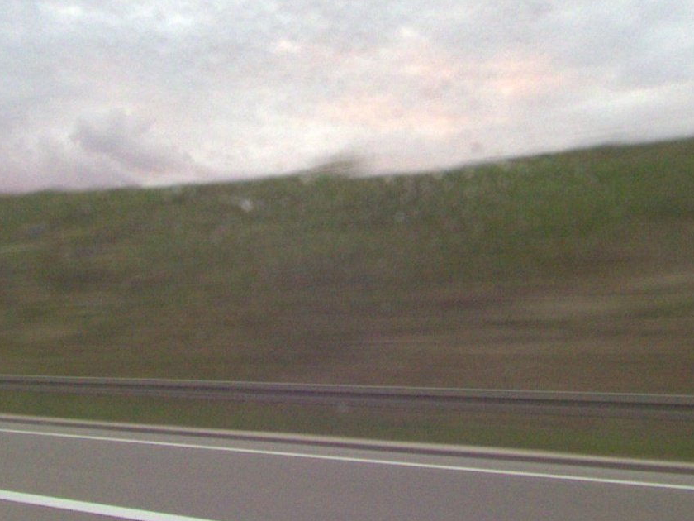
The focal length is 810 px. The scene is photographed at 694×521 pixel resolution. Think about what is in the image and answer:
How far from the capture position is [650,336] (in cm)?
1409

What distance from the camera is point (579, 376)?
1373 cm

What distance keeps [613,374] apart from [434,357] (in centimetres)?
335

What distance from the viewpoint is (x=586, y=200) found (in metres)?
18.3

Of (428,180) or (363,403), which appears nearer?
(363,403)

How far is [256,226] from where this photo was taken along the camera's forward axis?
23113 mm

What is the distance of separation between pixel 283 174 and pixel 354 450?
1754 centimetres

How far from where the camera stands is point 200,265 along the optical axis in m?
22.5

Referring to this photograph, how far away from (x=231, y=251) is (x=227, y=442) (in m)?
11.3

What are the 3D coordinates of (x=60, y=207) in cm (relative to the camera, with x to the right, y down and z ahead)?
(-1077, -192, 3027)

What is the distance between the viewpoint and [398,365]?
1557 cm

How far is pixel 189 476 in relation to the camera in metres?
8.54

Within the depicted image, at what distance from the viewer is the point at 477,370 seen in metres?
14.7

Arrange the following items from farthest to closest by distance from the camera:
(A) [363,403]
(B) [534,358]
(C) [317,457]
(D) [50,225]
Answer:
(D) [50,225]
(B) [534,358]
(A) [363,403]
(C) [317,457]

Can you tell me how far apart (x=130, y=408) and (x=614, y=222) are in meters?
10.8

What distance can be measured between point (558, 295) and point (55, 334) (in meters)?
13.0

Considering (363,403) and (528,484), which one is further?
(363,403)

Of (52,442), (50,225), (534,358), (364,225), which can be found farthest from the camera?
(50,225)

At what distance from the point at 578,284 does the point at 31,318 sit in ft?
49.5

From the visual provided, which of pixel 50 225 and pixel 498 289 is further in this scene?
pixel 50 225

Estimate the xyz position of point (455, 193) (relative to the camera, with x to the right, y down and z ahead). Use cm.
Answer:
(282, -168, 2164)

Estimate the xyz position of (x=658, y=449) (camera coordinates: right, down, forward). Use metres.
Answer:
(4.08, 2.39, 10.67)

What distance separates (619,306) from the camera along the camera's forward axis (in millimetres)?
15231
